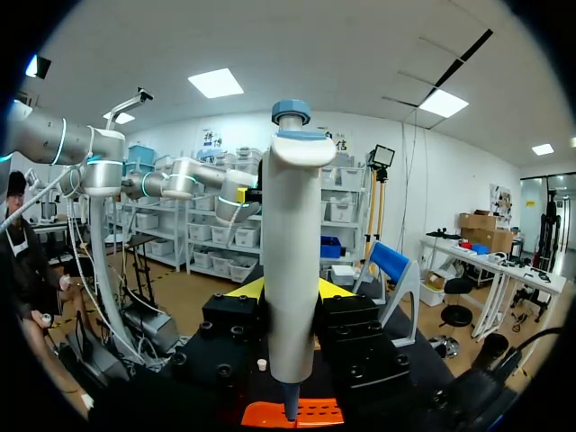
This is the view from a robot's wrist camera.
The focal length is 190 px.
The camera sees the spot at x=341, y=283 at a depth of 34.4 in.
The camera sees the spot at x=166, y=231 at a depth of 106.5 in.
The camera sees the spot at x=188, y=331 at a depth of 48.1 in.
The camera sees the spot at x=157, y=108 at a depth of 92.1 in.
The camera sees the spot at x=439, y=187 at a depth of 98.4 in.
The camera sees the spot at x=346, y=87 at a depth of 77.4 in.
